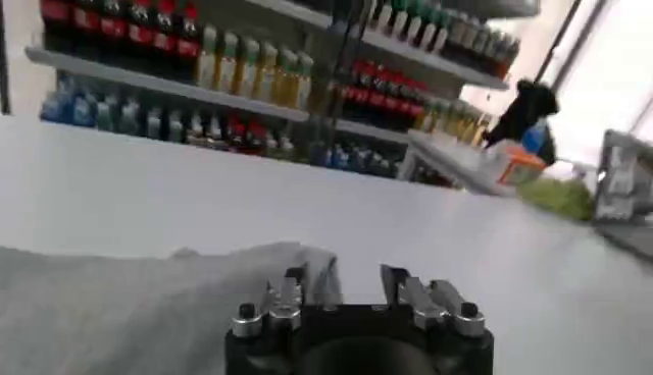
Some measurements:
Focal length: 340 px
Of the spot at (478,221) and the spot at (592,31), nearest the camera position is the spot at (478,221).
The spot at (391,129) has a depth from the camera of 149.9 centimetres.
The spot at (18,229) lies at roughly 27.7 centimetres from the camera.
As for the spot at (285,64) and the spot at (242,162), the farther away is the spot at (285,64).
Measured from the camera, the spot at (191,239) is 33.3 centimetres away.
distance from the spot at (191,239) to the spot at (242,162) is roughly 22.4 centimetres
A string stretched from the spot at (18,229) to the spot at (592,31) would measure 319.0 centimetres.
